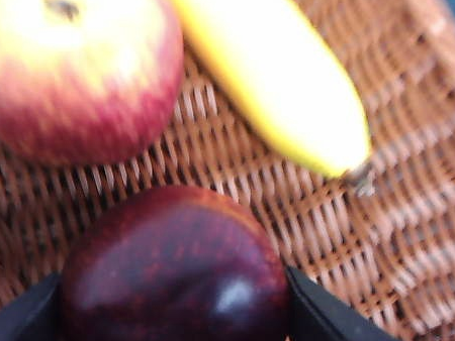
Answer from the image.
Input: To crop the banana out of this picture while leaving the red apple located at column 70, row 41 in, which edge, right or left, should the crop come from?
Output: right
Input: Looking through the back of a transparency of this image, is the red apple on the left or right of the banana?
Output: right
